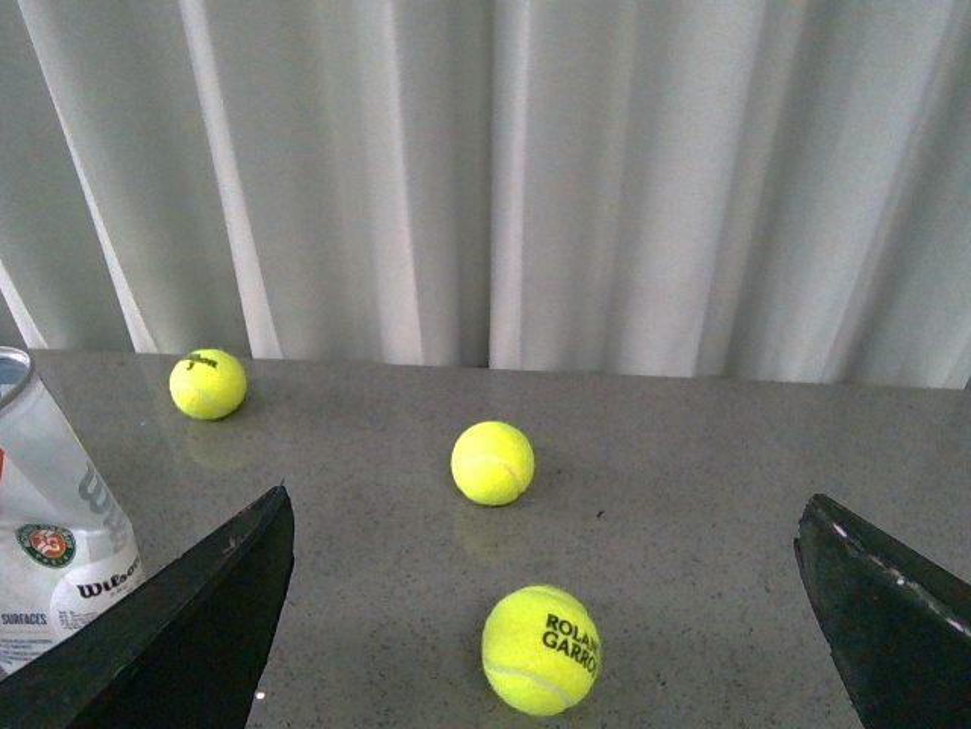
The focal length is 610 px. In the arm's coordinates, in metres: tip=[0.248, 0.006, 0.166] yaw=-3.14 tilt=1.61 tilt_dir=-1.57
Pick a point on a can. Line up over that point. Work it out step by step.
Can: pixel (53, 532)
Where the gripper would land: below the picture
Error right in the picture ≈ -0.213 m
Error up in the picture ≈ 0.130 m
Picture right, in the arm's axes = (cos(yaw), sin(yaw)) = (cos(-3.14), sin(-3.14)) = (-1.000, -0.002)
Picture up, in the arm's axes = (-sin(yaw), cos(yaw)) = (0.002, -1.000)
Move = error right * picture right + error up * picture up = -0.213 * (-1.000, -0.002) + 0.130 * (0.002, -1.000) = (0.213, -0.130) m
New position = tip + move = (0.248, 0.006) + (0.213, -0.130) = (0.461, -0.124) m
Distance to move = sqrt(0.213^2 + (-0.130)^2) = 0.250 m
Already lined up (within 0.02 m)? 0.250 >= 0.02, so no
